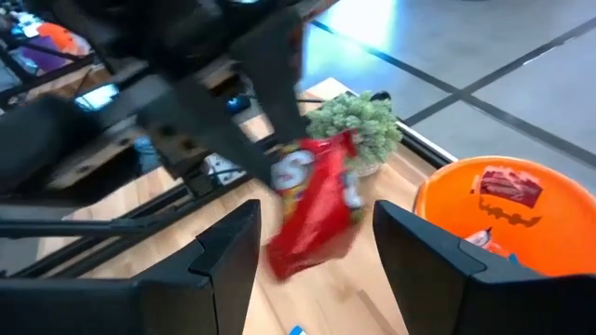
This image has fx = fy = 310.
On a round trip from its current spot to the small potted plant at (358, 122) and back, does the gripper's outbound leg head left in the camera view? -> no
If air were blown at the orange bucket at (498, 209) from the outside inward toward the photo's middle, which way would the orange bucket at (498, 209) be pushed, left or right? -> left
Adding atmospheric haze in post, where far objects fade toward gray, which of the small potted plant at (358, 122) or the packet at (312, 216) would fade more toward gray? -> the small potted plant
